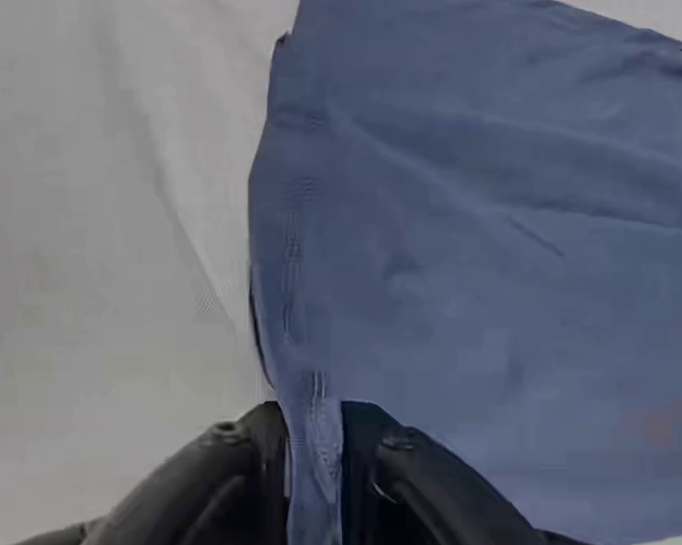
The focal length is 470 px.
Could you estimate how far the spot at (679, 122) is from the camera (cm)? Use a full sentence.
Seen from the camera, the spot at (679, 122) lies at a depth of 22.1 centimetres.
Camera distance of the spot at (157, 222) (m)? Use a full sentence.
The distance from the camera to the spot at (157, 222) is 0.164 metres.
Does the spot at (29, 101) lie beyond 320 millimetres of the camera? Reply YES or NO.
NO
